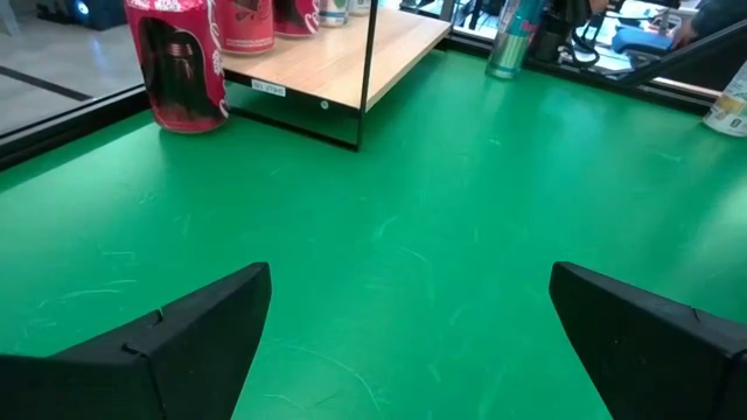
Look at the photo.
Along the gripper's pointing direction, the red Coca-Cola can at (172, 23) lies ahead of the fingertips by 210 mm.
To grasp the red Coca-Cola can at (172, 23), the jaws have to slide left.
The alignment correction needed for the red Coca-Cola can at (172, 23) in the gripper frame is 162 mm left and 93 mm up.
